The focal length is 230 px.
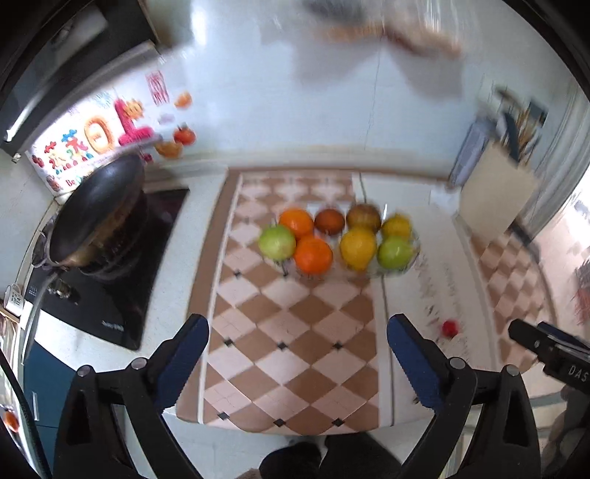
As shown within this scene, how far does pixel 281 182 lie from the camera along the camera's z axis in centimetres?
50.5

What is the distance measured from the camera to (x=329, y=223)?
0.369m

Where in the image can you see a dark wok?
[98, 206]

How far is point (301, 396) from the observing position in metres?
0.272

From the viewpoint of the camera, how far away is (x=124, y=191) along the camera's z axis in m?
0.387

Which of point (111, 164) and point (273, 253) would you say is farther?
point (111, 164)

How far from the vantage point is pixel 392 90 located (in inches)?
14.11

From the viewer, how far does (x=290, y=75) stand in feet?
1.146

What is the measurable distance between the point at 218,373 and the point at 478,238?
59.9cm

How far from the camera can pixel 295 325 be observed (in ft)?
1.088

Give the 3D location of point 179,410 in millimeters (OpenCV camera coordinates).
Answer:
(-183, 251, 251)

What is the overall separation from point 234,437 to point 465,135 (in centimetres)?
144.5

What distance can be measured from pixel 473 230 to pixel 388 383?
38.7 centimetres

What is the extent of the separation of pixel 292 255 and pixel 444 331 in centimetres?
28.5

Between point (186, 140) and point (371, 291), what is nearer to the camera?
point (371, 291)

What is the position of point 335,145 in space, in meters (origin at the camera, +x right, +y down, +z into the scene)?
(0.093, -0.252, 0.498)

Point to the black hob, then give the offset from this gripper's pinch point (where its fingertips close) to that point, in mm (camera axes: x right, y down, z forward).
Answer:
(111, 306), offset (-381, 81, 207)

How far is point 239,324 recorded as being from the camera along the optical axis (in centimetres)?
33.3

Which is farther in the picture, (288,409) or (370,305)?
(370,305)
